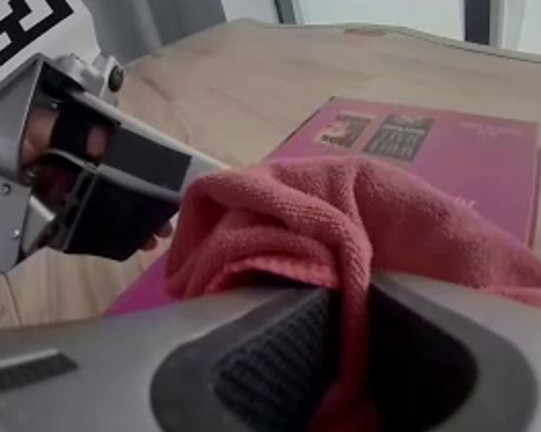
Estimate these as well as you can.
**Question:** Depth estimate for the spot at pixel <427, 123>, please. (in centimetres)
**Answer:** 17.7cm

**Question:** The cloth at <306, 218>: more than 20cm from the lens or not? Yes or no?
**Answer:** no

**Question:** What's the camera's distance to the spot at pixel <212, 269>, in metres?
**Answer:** 0.112m

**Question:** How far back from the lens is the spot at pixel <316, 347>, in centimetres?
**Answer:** 9.8cm

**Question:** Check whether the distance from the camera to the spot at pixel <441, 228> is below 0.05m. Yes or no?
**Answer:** no

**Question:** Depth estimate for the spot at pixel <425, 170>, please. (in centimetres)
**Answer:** 15.4cm

